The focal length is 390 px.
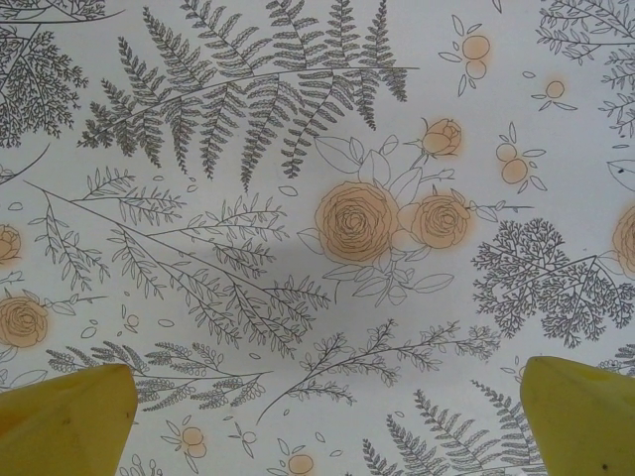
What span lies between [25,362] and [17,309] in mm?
27

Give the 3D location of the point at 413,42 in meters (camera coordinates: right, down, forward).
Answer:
(0.043, -0.092, 0.180)

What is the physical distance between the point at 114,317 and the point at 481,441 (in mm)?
199

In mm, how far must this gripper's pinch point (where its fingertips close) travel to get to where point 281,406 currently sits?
118

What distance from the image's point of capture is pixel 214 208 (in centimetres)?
18.7

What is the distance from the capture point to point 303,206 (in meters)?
0.187

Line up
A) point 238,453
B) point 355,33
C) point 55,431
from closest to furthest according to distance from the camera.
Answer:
point 55,431
point 355,33
point 238,453

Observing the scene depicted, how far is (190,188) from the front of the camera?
0.611 feet

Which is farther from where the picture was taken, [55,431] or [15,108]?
[15,108]

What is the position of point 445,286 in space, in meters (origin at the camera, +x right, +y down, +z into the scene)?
(0.062, 0.024, 0.192)

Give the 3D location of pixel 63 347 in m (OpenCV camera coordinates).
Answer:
(-0.131, 0.055, 0.194)

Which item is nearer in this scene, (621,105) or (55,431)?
(55,431)

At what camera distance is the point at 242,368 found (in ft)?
0.641

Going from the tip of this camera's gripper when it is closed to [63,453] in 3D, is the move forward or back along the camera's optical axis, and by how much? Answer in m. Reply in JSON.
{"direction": "back", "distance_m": 0.023}

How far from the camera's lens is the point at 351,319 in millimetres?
193

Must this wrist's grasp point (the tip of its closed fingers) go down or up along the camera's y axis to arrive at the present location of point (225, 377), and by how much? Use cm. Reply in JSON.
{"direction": "down", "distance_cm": 3.6}

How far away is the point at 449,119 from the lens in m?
0.184

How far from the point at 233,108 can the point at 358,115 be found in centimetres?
5.9

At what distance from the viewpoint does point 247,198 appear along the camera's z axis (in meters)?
0.187

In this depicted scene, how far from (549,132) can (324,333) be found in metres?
0.147

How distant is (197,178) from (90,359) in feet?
0.353

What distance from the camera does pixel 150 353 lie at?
0.638 ft

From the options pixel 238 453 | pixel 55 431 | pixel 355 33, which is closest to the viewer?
pixel 55 431

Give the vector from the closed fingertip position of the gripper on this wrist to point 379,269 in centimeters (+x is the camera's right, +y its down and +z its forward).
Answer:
(2.7, -1.9, 9.7)

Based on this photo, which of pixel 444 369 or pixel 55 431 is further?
pixel 444 369

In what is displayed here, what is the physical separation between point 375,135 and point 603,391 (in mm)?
139

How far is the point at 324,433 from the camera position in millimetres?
199
